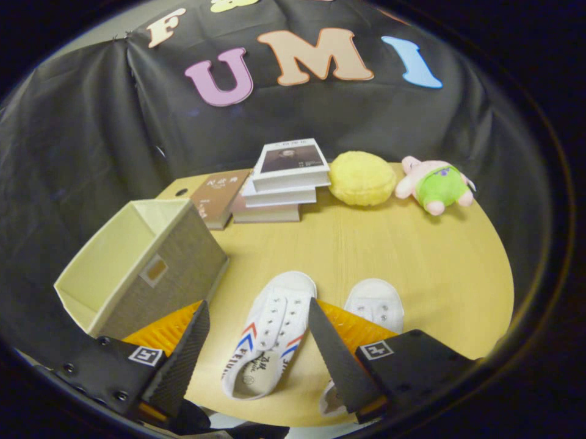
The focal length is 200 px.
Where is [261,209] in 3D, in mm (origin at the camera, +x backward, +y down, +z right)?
(-456, -27, -72)

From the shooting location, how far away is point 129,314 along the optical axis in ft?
0.503

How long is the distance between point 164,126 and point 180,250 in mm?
941

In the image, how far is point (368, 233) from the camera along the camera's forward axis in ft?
1.293

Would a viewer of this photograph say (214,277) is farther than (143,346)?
Yes

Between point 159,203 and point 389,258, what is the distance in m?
0.429

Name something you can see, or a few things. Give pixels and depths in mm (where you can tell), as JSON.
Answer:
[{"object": "round-looking wooden table", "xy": [414, 269], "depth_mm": 305}, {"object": "pink-and-green plush", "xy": [437, 182]}, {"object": "yellow plush", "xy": [362, 178], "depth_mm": 416}, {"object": "storage box", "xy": [145, 269], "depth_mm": 189}]

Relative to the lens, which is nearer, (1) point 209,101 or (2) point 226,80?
(2) point 226,80

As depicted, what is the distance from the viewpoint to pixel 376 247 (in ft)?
1.191

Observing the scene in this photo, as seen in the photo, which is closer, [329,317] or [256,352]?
[329,317]

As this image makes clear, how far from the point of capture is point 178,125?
0.784m

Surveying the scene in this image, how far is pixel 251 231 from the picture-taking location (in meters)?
0.451

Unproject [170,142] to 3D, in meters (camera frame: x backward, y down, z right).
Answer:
(-0.846, -0.484, -0.630)

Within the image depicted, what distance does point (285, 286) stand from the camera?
0.278 meters

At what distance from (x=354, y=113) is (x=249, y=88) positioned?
0.429 metres

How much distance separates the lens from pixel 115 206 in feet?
2.243

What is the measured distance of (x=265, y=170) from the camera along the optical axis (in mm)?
453

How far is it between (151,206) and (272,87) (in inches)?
26.87
